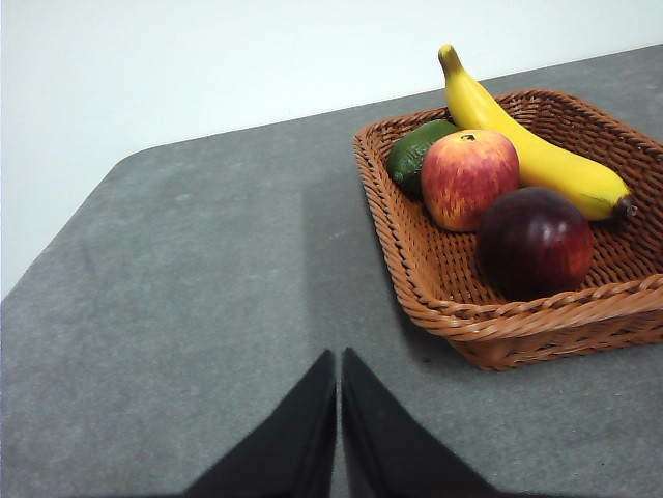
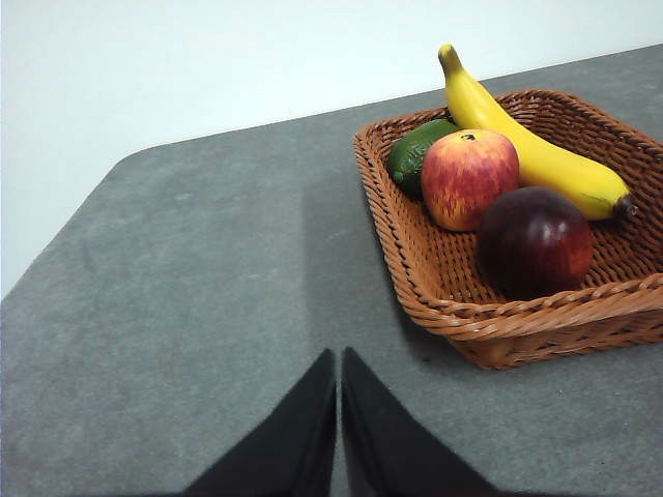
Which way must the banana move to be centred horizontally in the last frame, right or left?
Left
